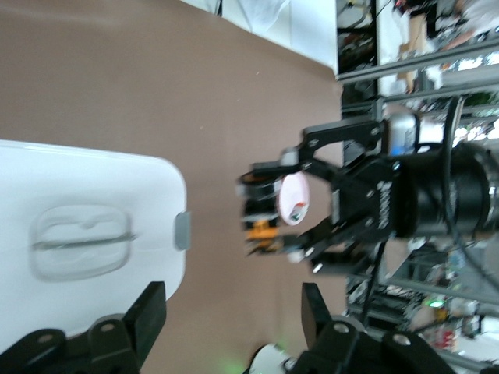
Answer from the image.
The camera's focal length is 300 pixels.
Measured against the claw, the switch near <263, 231> lies right.
The remaining forward travel before the fingers are even with the switch near <263, 231> is 0.118 m.
